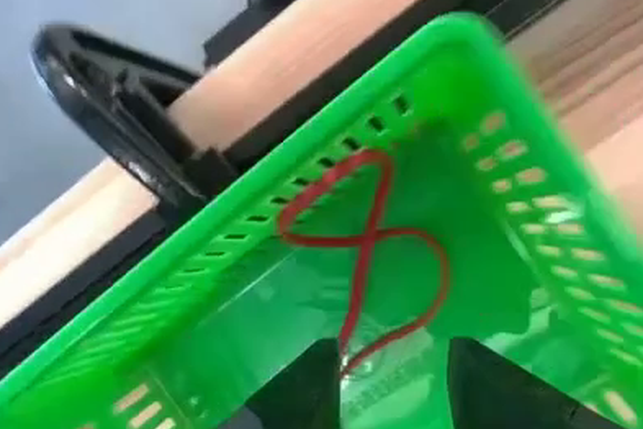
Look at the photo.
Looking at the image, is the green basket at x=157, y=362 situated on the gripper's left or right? Left.
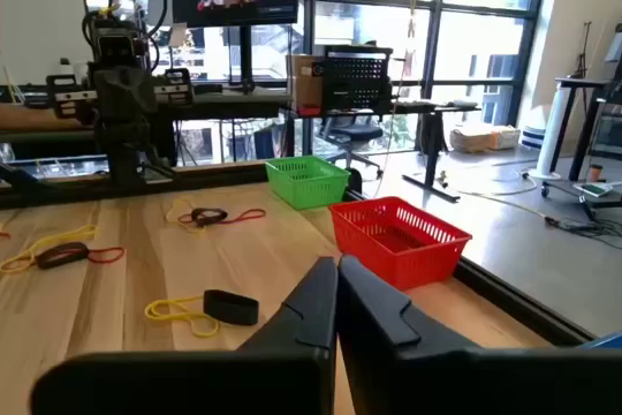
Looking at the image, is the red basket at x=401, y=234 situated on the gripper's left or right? Right.
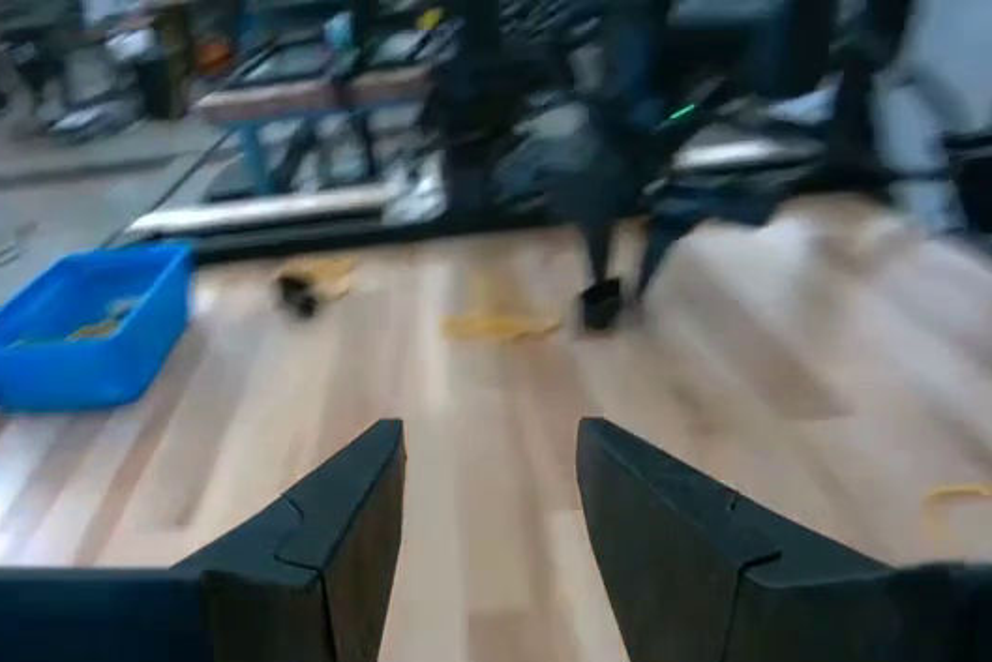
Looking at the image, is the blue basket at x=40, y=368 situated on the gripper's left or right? Left.
